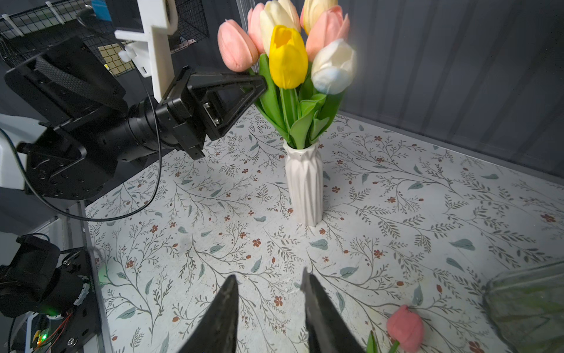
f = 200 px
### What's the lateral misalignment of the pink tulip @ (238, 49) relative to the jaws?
3 cm to the left

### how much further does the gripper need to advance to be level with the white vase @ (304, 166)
20 cm

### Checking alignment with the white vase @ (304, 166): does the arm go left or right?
right

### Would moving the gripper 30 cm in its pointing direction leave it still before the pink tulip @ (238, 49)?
no

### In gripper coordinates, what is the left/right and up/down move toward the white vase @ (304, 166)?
4 cm to the right and 3 cm down

